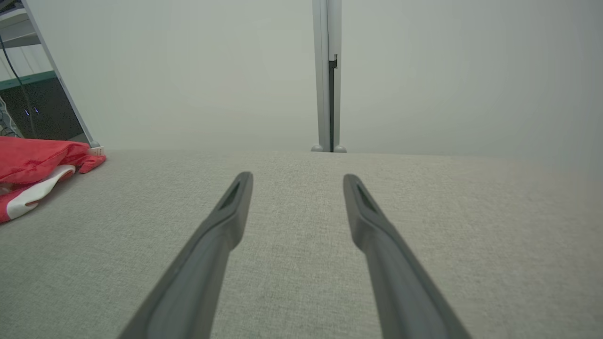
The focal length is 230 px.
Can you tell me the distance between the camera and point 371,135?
0.670m

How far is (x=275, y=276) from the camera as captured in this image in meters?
0.202

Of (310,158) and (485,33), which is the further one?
(485,33)

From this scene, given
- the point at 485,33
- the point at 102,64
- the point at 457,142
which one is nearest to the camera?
the point at 485,33

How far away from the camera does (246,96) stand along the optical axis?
694mm

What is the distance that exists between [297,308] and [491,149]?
0.686 metres

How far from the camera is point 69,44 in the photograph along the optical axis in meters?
0.747

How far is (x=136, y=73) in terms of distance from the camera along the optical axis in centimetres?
74.4

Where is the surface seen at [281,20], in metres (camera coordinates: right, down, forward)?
(-0.051, -0.369, 0.573)

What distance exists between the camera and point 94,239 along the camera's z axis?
256 millimetres

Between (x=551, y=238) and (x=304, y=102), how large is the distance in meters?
0.570

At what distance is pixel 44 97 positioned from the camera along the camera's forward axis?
1.516 m

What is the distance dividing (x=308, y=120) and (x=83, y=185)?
53.0cm

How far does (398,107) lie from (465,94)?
0.157m

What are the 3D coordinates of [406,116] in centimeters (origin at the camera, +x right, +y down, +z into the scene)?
(28.5, -13.6, 61.8)

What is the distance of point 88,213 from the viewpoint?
0.985 feet

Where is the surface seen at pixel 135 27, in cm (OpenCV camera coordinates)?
(-49.5, -41.7, 66.6)

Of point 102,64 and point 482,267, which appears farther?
point 102,64

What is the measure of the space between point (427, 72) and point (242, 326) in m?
0.629

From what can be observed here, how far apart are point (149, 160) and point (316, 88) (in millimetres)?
443

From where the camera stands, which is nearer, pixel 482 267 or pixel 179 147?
pixel 482 267

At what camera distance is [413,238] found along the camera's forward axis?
0.744 feet

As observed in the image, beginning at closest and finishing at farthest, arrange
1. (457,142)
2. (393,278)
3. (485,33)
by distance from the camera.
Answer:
(393,278)
(485,33)
(457,142)
